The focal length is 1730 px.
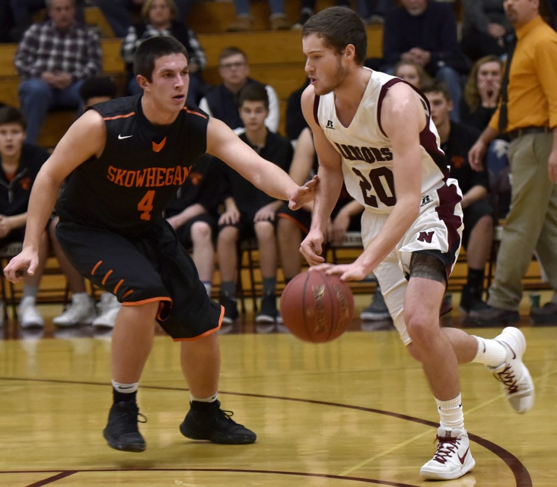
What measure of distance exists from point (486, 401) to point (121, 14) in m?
13.2

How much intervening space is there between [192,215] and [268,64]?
20.6 feet

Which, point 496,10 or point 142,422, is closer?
point 142,422

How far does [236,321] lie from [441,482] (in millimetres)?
8555

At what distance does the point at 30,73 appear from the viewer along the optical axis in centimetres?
1930

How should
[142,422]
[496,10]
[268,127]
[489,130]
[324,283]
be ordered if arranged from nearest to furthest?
[324,283] → [142,422] → [489,130] → [268,127] → [496,10]

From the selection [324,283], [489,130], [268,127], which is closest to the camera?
[324,283]

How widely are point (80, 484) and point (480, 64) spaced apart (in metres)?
10.3

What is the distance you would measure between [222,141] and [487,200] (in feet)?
23.3

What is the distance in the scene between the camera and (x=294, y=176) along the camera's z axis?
14617 mm

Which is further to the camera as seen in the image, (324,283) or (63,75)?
(63,75)

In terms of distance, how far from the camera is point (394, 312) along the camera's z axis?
7.44 meters

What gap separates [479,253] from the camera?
14523 mm

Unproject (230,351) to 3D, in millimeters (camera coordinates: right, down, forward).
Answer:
(-342, 770, 12289)

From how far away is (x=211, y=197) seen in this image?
15633mm

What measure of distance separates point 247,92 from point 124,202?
7298 mm

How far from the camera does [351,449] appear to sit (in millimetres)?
7496

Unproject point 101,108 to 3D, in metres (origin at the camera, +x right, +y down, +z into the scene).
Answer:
(-0.78, -0.59, 7.59)

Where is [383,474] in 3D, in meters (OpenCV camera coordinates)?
(0.41, 0.90, 6.69)

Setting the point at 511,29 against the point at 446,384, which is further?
the point at 511,29

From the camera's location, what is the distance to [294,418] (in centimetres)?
870

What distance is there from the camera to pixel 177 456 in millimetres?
7562

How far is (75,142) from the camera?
24.0 feet
